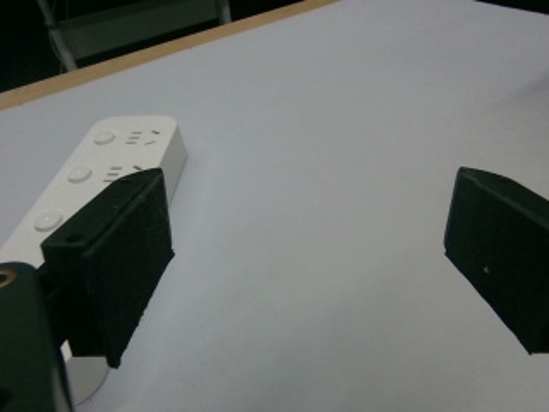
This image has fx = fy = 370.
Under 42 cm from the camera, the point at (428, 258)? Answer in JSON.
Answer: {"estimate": true}
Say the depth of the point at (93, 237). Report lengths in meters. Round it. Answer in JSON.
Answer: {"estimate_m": 0.07}
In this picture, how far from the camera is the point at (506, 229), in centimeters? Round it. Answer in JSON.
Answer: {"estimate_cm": 8}
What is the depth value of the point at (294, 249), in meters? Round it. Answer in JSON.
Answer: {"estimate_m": 0.23}
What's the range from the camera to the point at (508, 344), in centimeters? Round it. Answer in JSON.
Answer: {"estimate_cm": 18}
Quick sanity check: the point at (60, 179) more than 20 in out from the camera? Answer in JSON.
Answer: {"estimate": false}
